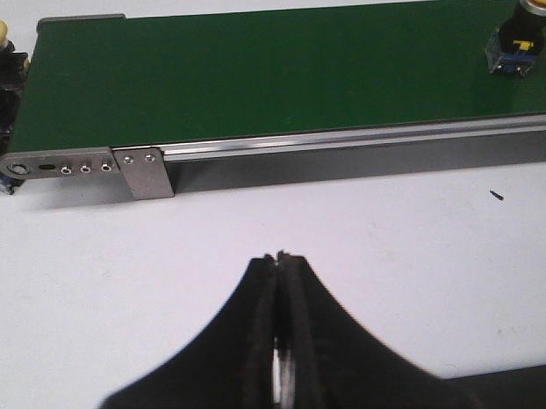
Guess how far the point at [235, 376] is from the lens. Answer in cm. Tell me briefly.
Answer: The camera sees the point at [235, 376] at a depth of 6.6 centimetres.
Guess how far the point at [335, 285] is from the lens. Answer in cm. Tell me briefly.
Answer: From where the picture was taken, the point at [335, 285] is about 34.0 centimetres away.
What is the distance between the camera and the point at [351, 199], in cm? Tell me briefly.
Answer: The point at [351, 199] is at a depth of 38.1 centimetres.
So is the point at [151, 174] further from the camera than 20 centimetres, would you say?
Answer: yep
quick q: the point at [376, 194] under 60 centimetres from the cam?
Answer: yep
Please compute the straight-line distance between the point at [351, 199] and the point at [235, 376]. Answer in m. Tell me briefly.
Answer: The distance of the point at [351, 199] from the point at [235, 376] is about 0.325 metres.
